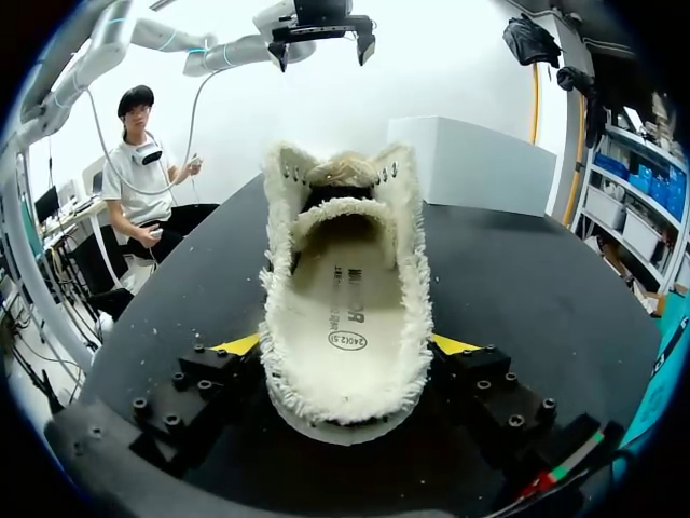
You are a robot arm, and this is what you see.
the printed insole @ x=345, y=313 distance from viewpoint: 0.115 m
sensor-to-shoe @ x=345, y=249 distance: 0.166 m
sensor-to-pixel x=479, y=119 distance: 1.202 m
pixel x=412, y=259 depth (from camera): 0.096 m
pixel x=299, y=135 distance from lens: 1.287 m
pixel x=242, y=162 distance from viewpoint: 1.343 m
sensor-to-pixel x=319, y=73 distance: 1.070 m
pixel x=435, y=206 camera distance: 0.330 m
